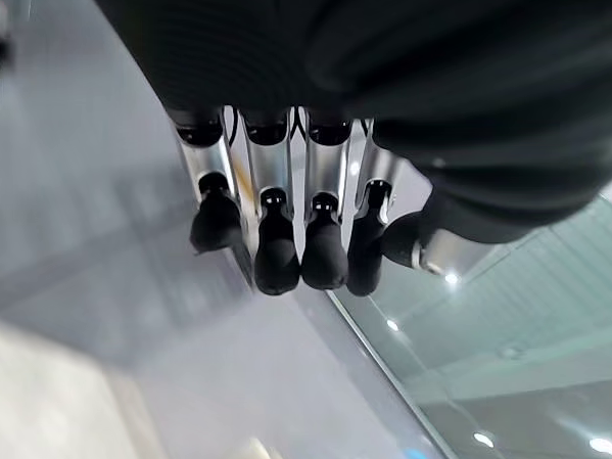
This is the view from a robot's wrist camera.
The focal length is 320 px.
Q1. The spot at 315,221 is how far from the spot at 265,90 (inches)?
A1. 2.6 inches

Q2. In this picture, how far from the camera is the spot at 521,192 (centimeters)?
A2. 6.2 centimeters

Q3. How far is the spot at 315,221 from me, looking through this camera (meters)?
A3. 0.132 meters

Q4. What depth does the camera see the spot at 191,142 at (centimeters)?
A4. 11.4 centimeters

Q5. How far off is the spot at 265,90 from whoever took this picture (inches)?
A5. 2.9 inches

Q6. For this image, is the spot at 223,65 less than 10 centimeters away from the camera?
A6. Yes

